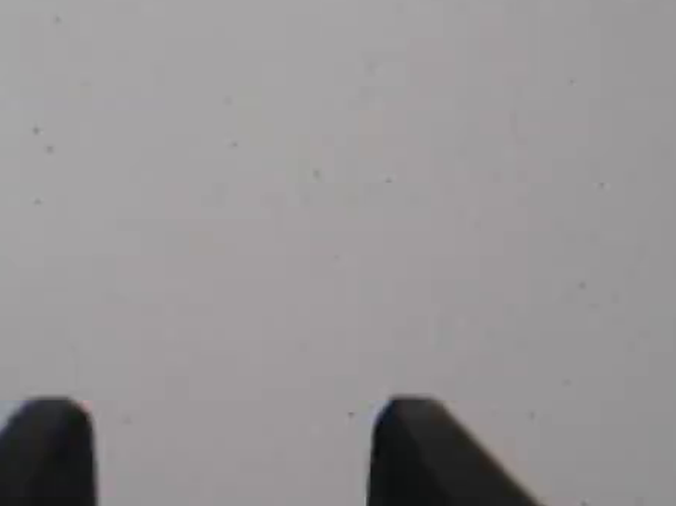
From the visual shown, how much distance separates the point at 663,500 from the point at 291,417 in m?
0.076

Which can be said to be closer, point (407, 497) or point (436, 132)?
point (407, 497)

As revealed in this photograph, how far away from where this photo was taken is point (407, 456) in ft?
0.339

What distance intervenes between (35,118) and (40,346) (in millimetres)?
54

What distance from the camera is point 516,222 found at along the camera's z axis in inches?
11.79

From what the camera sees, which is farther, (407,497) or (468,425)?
(468,425)

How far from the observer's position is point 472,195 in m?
0.302

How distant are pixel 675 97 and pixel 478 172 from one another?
4.5cm

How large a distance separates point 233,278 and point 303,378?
27 mm

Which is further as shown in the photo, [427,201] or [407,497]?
[427,201]

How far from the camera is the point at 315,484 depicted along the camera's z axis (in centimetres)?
29.1

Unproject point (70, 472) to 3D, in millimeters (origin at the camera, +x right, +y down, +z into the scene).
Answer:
(-20, 16, 102)

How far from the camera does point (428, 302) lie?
297 millimetres

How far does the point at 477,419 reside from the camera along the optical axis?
29.1cm

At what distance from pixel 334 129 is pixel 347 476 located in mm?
77

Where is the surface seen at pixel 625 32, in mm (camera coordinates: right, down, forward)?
(63, -49, 307)

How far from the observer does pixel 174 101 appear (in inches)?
12.39

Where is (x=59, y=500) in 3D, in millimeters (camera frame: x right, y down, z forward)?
(-20, 17, 97)

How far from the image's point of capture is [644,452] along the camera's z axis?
0.286 meters

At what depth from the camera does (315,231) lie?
0.996 ft

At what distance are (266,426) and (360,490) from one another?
24mm
